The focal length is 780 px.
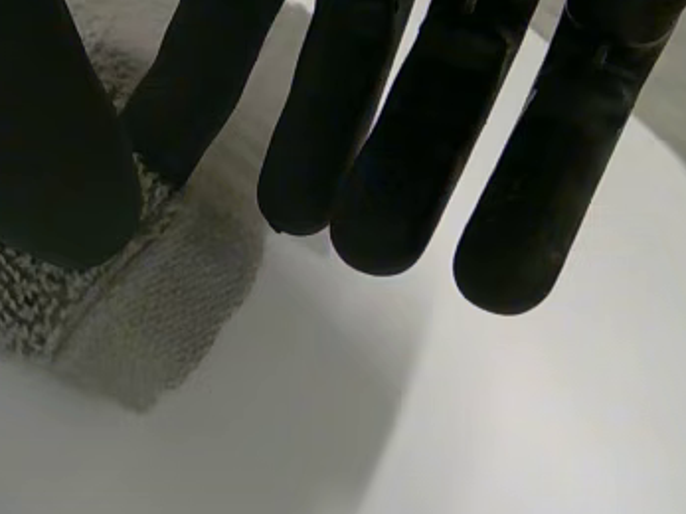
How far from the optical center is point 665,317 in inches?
14.18

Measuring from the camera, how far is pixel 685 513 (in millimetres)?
264

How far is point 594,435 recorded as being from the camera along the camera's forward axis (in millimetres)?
255

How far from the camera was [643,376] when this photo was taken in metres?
0.305

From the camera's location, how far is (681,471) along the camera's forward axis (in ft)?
0.914

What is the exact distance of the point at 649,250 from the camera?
1.336 ft

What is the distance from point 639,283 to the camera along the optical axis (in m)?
0.365

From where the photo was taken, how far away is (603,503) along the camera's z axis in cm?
23.7

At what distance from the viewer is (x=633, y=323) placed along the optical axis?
1.093 feet
